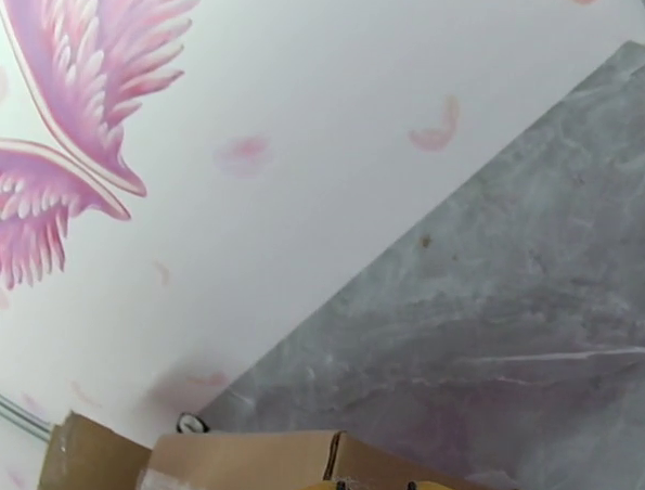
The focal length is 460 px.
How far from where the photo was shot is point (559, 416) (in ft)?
0.843

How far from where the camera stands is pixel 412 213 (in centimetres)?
51.9

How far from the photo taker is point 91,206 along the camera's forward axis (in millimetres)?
503

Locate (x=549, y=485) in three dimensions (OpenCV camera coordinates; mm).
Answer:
(140, 152, 232)

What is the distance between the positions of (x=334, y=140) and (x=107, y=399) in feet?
1.950

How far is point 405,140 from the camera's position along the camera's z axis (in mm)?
471

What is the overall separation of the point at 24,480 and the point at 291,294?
687 millimetres

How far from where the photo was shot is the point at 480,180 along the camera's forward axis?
474 millimetres

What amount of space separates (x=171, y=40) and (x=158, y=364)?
468 mm

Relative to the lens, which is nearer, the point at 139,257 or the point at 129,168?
the point at 129,168

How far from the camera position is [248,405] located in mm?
593

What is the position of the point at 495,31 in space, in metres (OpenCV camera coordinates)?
(0.169, -0.220, 0.402)

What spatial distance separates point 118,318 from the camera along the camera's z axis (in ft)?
1.970

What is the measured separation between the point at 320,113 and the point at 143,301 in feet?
1.130

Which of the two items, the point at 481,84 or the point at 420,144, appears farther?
the point at 420,144

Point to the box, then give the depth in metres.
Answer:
(252,466), 0.207 metres

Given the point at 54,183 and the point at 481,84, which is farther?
the point at 54,183

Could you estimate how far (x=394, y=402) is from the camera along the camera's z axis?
390 millimetres
